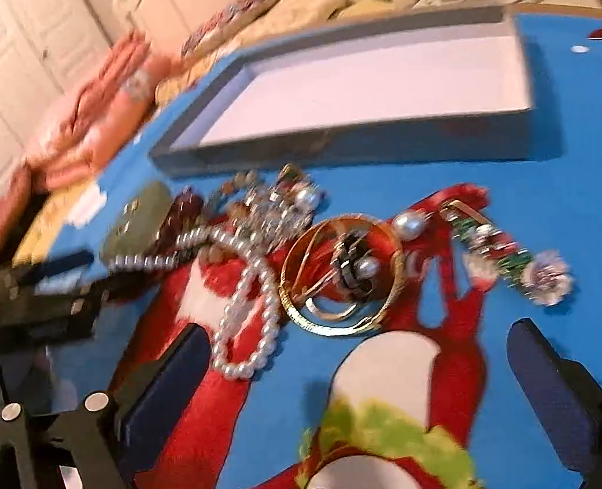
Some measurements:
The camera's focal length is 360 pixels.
For this image, is the point at (109,382) less than 10cm away from the camera? Format: JSON
Answer: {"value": false}
Estimate the camera's range to the jewelled brooch at (503,255). Measure in centimeters. Format: JSON
Answer: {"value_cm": 12.5}
